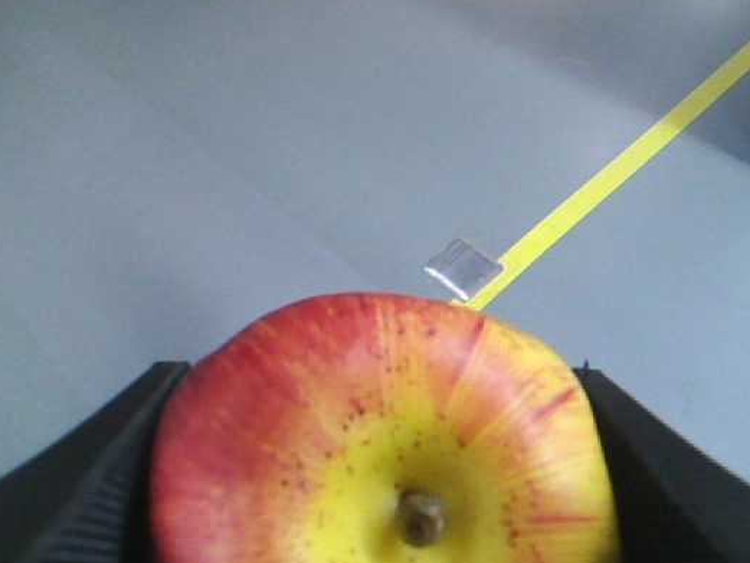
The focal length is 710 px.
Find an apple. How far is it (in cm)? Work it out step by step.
Pixel: (377, 449)
Edge pixels: (153, 449), (601, 449)
Size in pixels = 601 − 153 = 448 px
True size ≈ 6.2 cm
Distance = focal length × true size / size in pixels = 710 × 6.2 / 448 = 9.8 cm
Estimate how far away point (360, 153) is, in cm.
162.8
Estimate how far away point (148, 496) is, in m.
0.096
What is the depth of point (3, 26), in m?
2.098
